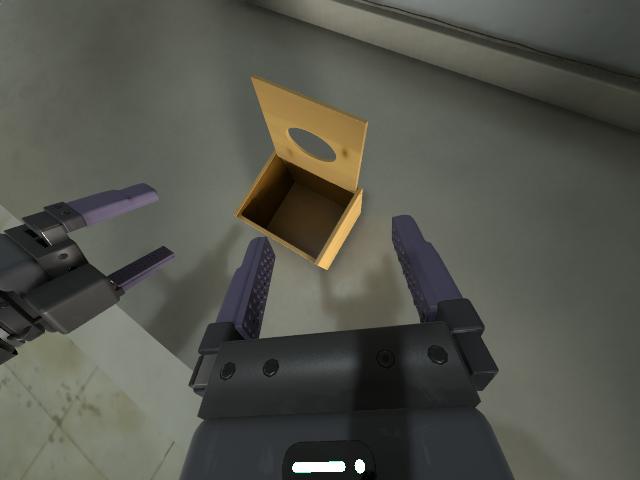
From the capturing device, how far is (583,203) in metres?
0.30

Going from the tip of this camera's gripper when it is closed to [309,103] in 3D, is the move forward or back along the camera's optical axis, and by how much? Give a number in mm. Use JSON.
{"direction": "forward", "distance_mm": 51}

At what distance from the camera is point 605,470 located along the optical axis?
248mm

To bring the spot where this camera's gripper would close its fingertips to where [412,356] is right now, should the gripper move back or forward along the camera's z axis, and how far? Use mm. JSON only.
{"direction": "back", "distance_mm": 71}

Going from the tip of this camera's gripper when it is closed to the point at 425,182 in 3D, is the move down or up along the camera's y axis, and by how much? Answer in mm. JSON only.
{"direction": "up", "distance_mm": 83}

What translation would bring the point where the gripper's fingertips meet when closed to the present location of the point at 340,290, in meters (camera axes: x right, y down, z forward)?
(0.024, 0.073, 0.195)

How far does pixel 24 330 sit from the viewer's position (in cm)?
13.9

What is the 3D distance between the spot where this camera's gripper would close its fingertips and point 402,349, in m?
0.08

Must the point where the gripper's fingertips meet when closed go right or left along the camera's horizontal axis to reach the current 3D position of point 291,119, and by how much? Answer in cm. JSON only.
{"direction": "left", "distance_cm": 3.2}

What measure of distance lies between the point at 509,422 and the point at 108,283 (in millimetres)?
430

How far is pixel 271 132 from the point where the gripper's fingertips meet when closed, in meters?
0.17

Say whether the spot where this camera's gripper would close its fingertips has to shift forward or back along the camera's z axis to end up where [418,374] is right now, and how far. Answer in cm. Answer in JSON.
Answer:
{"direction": "back", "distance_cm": 7.5}

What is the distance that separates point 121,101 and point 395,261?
60.8 centimetres

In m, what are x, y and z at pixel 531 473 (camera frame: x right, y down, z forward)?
(0.238, 0.263, 0.257)

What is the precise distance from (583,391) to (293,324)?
352mm

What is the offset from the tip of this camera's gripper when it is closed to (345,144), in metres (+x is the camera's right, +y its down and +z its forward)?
(0.017, -0.082, 0.069)

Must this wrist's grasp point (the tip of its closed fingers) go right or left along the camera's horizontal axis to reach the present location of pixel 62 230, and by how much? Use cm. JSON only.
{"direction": "left", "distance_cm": 17.5}

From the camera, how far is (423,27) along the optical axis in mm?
333

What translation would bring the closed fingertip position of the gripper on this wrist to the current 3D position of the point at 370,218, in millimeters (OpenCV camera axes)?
(69, -31, 208)

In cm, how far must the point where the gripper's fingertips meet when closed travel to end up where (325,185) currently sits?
18.5
